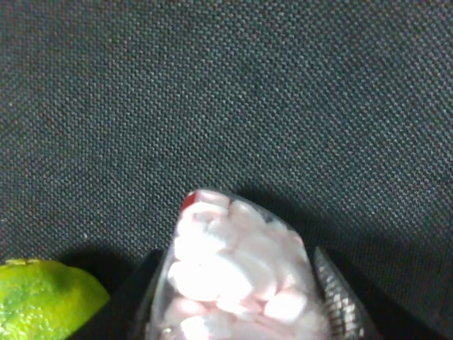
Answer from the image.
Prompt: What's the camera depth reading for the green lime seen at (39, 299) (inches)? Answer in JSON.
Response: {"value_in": 5.3}

